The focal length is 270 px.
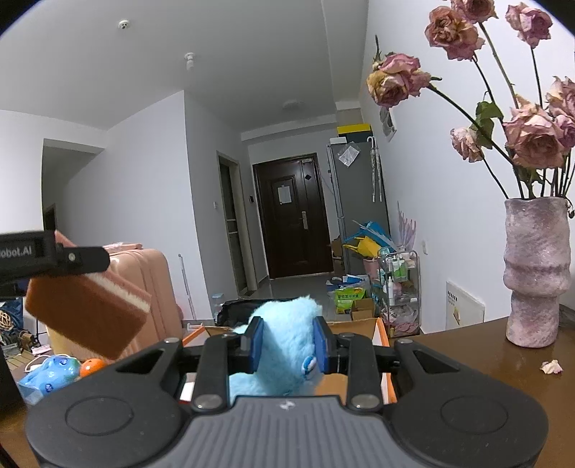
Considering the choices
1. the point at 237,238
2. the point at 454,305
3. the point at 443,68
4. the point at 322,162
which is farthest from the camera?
the point at 322,162

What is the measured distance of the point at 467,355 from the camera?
34.4 centimetres

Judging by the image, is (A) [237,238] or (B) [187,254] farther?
(A) [237,238]

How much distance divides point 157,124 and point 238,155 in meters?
1.73

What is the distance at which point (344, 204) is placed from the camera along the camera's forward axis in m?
2.84

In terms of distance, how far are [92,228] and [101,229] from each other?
0.697ft

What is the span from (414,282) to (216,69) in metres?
2.79

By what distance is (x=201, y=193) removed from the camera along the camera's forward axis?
113.25 inches

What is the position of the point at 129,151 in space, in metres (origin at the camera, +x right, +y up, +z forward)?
(-1.948, 1.337, 2.674)

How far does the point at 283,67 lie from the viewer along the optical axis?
2.42m

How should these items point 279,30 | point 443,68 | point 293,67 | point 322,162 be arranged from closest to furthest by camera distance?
point 443,68, point 279,30, point 293,67, point 322,162

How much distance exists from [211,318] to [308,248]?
2464 millimetres

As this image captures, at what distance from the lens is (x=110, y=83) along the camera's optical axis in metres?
1.82

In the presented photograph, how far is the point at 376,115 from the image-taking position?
2.27m

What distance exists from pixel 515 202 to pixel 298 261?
459.7 cm

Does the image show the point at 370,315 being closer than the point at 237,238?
Yes

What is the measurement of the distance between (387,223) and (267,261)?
8.780 ft

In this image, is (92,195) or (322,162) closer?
(92,195)

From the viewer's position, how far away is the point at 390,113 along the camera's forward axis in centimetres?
176.0

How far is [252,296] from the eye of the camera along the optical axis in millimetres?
3969

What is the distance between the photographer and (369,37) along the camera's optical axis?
5.241 feet

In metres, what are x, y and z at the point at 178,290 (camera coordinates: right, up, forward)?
(-1.242, -0.342, 2.836)

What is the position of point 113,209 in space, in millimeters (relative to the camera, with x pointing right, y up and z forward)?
(-2208, 635, 2823)
